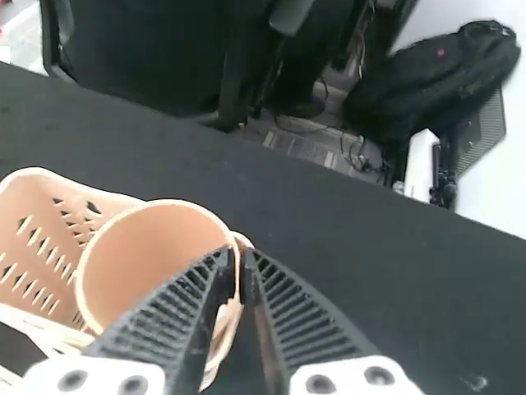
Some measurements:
1. Would a 15 in slot accommodate the black bag widthwise?
(A) Yes
(B) No
A
2. Could you figure out which of the black bag and the basket is farther away?
(A) the basket
(B) the black bag
B
3. How distant is the basket at (33, 239) from the black bag at (436, 78)?
(A) 43.7 in
(B) 27.0 in
(C) 16.7 in
A
